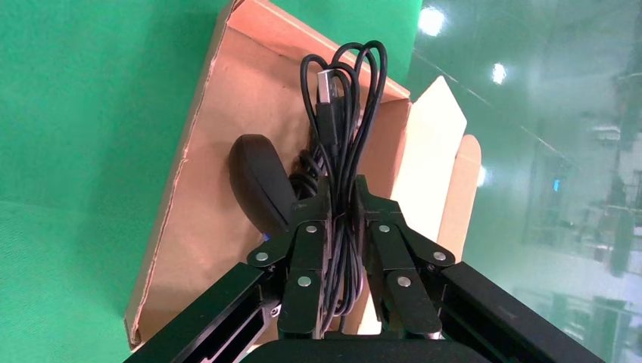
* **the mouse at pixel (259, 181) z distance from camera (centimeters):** 24.5
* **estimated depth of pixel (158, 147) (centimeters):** 24.3
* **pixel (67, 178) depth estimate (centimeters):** 21.5
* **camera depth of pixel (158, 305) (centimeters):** 25.0
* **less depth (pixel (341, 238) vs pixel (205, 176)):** pixel (341, 238)
